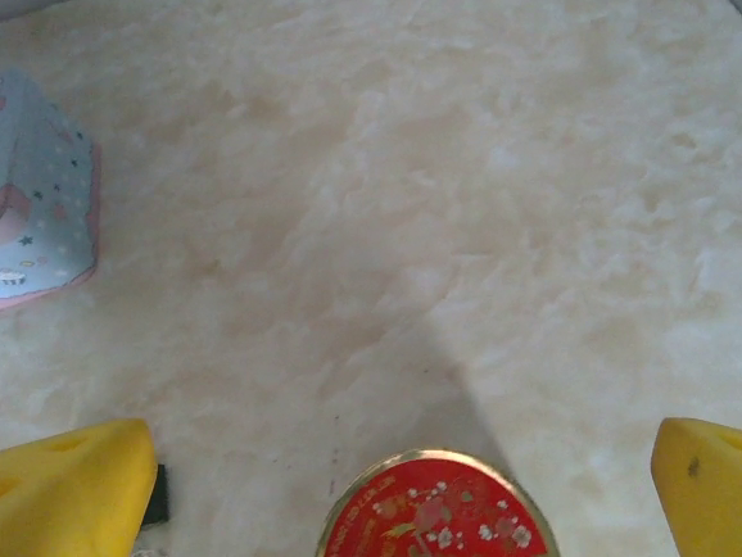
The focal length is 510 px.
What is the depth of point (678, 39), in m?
0.338
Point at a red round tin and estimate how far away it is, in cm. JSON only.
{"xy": [433, 512], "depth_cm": 20.0}
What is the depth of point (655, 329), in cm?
25.6
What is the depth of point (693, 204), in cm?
28.2
